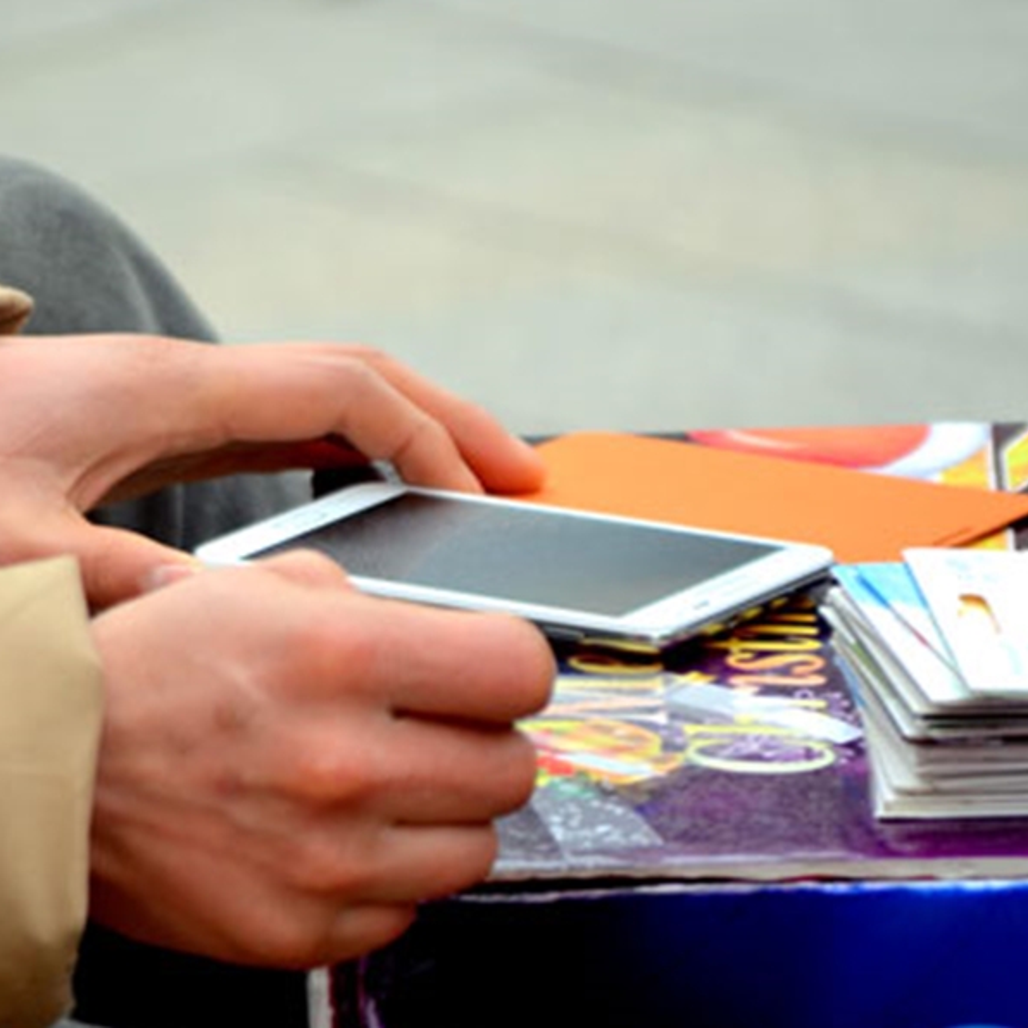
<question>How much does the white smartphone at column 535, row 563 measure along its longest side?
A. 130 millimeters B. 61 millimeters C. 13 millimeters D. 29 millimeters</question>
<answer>A</answer>
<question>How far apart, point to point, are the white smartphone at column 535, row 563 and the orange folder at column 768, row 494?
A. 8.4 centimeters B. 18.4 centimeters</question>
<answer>A</answer>
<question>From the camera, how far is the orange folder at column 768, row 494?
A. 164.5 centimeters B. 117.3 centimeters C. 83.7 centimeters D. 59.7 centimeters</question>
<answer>C</answer>
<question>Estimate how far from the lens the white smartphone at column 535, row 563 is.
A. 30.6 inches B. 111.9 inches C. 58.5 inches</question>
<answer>A</answer>
